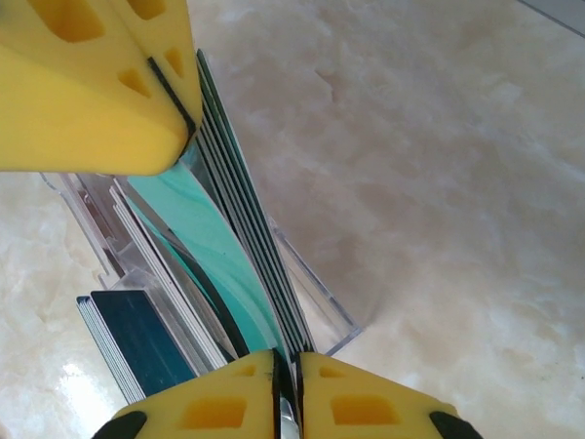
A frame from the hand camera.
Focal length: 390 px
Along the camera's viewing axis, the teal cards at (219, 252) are 3.6 in out.
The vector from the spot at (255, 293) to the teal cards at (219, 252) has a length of 0.5 in.
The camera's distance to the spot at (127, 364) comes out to 6.8 in.
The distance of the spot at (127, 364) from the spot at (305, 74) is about 7.9 in.
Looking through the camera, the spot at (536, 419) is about 7.0 in away.
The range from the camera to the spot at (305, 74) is 10.0 in.
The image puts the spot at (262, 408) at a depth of 2.5 in.
